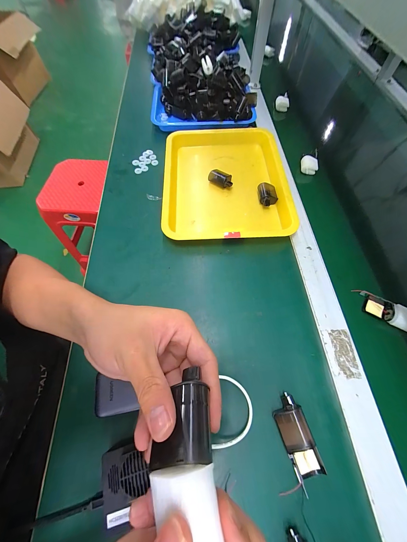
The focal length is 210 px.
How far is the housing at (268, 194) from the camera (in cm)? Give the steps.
Opposite edges: (266, 182), (266, 207)
Real size ~ 5.3 cm
Size in the image = 207 - 182 = 25 px
Distance = focal length * real size / size in the image = 210 * 5.3 / 25 = 44.5 cm
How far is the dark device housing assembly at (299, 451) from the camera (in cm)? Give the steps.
Opposite edges: (284, 392), (307, 498)
Real size ~ 14.0 cm
Size in the image = sqrt((307 - 284)**2 + (498 - 392)**2) = 108 px
Distance = focal length * real size / size in the image = 210 * 14.0 / 108 = 27.2 cm
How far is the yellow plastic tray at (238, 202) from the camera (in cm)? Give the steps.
Opposite edges: (161, 212), (297, 213)
Real size ~ 30.5 cm
Size in the image = sqrt((297 - 161)**2 + (213 - 212)**2) = 136 px
Distance = focal length * real size / size in the image = 210 * 30.5 / 136 = 47.1 cm
